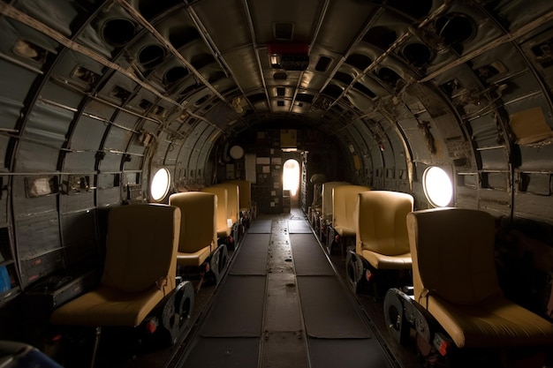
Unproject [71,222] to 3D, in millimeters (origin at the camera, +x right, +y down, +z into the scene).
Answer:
(-2838, 537, 3617)

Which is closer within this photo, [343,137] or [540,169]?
[540,169]

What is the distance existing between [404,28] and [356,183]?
7834 mm

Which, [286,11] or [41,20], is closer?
[41,20]

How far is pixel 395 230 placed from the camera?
15.3ft

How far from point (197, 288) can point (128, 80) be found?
11.7 feet

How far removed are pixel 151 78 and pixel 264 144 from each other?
8653 mm

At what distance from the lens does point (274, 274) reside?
18.3 ft

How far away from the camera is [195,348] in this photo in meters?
3.26

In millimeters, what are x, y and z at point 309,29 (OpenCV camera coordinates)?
(465, -2169, 3672)

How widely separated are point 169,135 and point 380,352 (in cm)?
580

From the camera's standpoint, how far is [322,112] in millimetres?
8789

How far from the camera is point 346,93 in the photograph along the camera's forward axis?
6.06 meters

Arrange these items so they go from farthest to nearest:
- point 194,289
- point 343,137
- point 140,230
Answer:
point 343,137, point 194,289, point 140,230

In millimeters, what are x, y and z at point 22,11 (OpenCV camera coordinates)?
(-2067, -1402, 2131)

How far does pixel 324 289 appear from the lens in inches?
193

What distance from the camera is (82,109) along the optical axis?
342 centimetres

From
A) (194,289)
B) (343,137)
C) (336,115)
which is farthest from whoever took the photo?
(343,137)

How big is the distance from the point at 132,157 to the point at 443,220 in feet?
17.1

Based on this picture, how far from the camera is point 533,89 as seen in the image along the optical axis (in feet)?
9.34

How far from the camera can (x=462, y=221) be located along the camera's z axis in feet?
10.2

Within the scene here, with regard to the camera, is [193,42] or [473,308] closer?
[473,308]

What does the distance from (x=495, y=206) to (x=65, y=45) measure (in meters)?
5.51
